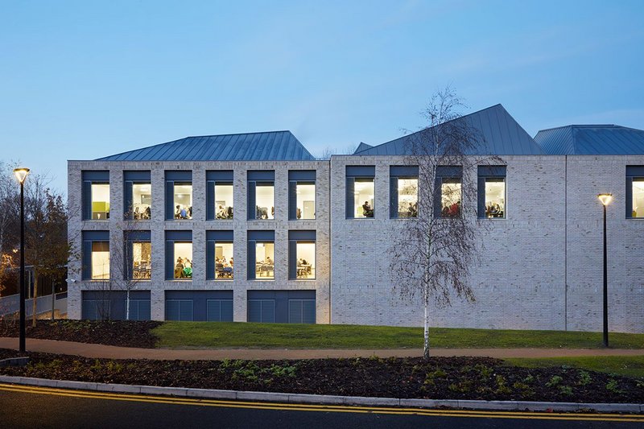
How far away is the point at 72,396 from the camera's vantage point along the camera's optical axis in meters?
11.7

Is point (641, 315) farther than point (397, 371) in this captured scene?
Yes

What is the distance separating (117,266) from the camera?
109 ft

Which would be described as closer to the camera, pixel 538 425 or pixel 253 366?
pixel 538 425

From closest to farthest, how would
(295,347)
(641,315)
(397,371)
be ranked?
(397,371) < (295,347) < (641,315)

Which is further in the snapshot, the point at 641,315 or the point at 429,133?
the point at 641,315

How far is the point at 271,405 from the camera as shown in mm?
11195

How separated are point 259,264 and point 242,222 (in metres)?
2.77

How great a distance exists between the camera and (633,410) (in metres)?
10.8

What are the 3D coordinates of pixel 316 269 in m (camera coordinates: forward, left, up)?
(33.69, 0.32, -3.32)

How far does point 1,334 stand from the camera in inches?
857

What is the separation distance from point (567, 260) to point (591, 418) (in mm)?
21977

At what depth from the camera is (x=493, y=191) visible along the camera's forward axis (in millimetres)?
31578

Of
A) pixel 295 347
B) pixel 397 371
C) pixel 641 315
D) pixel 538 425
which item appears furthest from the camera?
pixel 641 315

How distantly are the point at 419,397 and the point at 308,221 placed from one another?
22.8 metres

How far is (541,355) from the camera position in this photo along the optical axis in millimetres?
18453

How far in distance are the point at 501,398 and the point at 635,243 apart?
933 inches

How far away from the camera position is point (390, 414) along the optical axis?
10.6 meters

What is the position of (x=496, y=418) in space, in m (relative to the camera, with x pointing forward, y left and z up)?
(10.39, -3.26, -3.83)

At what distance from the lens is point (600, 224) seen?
3073cm

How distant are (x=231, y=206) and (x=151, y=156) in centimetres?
671

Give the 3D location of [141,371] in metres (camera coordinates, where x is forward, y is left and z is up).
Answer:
(13.62, 4.43, -3.85)

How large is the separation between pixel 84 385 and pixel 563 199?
87.8ft
